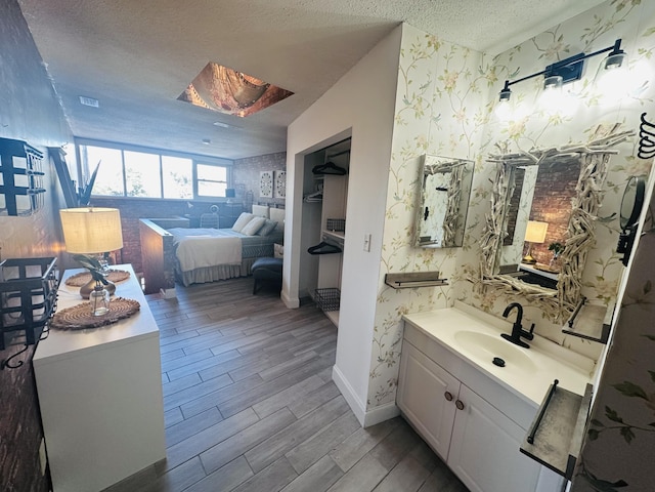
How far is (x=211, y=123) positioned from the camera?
3.44 metres

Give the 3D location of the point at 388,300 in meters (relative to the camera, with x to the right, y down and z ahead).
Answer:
(0.39, 0.35, 1.63)

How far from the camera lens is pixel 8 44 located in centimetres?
111

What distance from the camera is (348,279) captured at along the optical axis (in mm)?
1923

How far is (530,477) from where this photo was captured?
1.03 metres

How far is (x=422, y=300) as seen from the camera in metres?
1.75

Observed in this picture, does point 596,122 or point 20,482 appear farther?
point 596,122

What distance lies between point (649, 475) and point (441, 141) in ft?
5.16

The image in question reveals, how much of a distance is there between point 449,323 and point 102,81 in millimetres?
3517

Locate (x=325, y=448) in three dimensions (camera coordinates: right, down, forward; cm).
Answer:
(-1, 125, 155)

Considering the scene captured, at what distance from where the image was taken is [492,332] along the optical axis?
1534 mm

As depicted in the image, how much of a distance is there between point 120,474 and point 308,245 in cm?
277

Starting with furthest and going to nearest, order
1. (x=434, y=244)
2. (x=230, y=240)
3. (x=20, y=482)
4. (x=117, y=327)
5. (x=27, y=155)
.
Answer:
1. (x=230, y=240)
2. (x=434, y=244)
3. (x=117, y=327)
4. (x=27, y=155)
5. (x=20, y=482)

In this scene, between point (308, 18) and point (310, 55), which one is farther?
point (310, 55)

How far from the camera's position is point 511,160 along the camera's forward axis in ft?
4.83

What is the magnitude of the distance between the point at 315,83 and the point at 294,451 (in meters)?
2.66

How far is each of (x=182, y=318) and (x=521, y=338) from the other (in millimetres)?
3285

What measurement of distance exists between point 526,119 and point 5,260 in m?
2.42

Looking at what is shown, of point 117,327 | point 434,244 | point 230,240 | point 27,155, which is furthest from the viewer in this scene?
point 230,240

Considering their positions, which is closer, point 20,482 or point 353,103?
point 20,482

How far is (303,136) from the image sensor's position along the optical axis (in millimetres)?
2771

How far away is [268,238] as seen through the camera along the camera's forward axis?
15.8ft

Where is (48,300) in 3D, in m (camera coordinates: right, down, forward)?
(-1.24, 0.24, 1.12)
